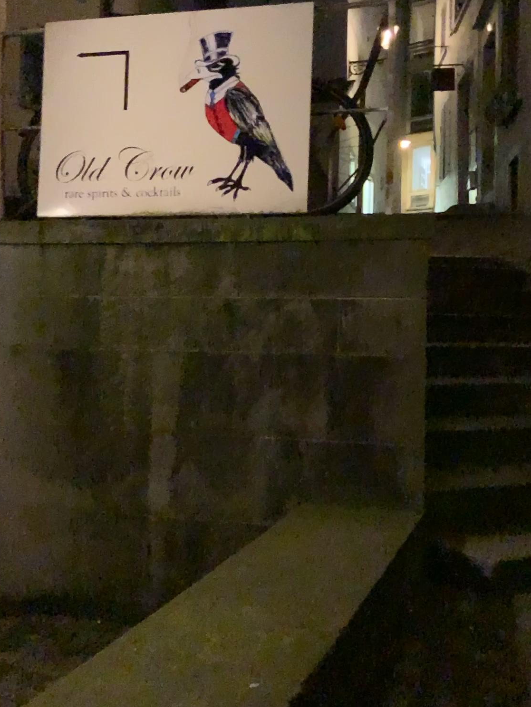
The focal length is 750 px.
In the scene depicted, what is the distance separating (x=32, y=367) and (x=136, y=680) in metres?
2.10

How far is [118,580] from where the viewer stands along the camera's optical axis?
3.35 meters

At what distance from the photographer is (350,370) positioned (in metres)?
3.07

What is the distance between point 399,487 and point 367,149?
144 cm

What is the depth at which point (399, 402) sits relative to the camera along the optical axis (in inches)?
119

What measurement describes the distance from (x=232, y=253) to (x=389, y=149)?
0.79 m

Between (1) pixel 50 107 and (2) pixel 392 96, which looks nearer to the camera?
(2) pixel 392 96

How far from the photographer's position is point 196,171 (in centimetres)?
326

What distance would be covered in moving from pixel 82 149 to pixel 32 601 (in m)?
2.05

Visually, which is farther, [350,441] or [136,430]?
[136,430]

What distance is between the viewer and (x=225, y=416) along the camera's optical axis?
3214mm

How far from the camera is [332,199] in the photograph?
10.7 ft

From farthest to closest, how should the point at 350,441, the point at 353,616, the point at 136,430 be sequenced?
the point at 136,430 → the point at 350,441 → the point at 353,616

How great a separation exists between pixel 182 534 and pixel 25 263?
1.39 metres

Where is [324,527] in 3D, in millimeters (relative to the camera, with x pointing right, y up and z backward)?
(212, -619, -2712)

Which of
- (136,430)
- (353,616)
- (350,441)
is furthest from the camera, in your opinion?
(136,430)

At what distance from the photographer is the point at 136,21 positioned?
11.0ft

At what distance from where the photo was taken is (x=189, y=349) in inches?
128

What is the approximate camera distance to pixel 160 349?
3.27 m

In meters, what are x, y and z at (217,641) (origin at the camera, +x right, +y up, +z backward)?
(-0.11, -0.66, -1.76)

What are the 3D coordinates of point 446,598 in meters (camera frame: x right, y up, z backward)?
(0.64, -0.87, -2.72)

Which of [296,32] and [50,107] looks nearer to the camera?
[296,32]

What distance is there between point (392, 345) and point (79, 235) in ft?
4.79
